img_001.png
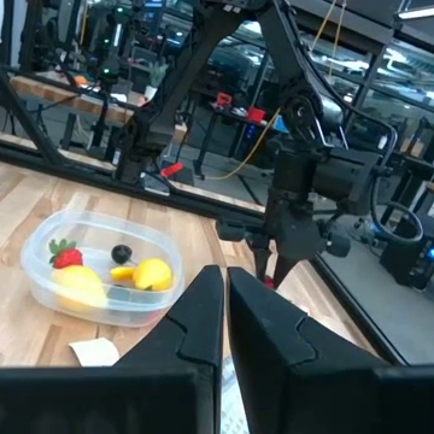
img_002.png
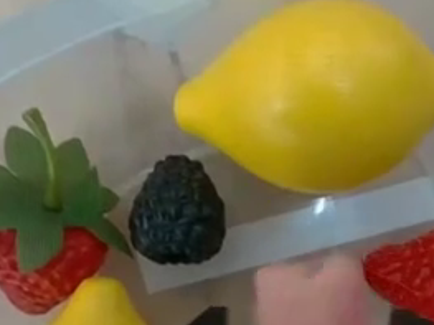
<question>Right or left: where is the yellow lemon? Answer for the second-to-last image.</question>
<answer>Left</answer>
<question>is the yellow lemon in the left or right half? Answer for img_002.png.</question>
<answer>Right</answer>
